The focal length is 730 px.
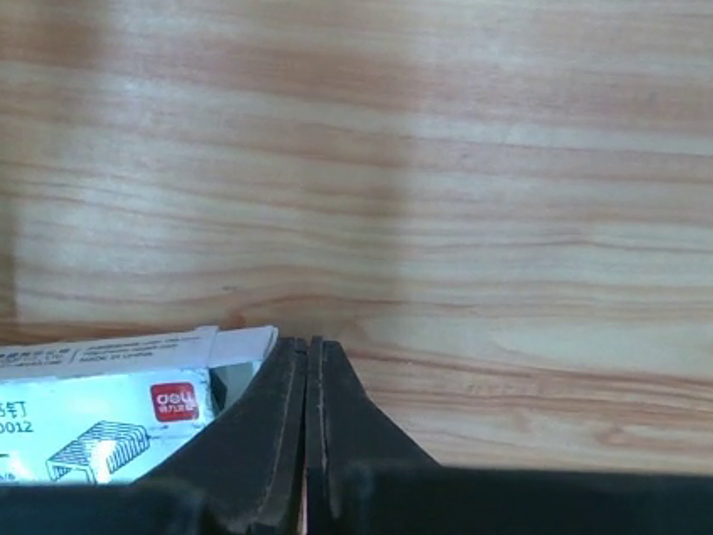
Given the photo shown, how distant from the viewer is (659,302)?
151mm

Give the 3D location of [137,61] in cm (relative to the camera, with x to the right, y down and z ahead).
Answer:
(-4.1, -3.9, 13.4)

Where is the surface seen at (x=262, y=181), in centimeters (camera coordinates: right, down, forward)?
(-1.9, -1.7, 14.2)

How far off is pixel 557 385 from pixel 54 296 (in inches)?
4.28

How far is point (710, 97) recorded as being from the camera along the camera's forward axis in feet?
0.453

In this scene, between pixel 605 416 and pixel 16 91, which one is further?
pixel 605 416

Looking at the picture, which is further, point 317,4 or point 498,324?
point 498,324

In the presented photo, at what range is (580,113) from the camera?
13.9 centimetres

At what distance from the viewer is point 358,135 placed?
13.9 cm

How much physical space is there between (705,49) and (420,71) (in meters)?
0.051

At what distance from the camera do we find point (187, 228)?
0.475 feet

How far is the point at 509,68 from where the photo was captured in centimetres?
13.6

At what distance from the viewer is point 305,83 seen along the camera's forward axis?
5.34 inches

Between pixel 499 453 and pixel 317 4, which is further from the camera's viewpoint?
pixel 499 453

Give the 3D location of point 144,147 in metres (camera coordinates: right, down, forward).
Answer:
(-0.042, -0.023, 0.139)

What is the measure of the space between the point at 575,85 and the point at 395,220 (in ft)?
0.137

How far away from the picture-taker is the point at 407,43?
0.134 meters

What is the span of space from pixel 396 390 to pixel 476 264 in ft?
0.107

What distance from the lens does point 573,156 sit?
141 millimetres
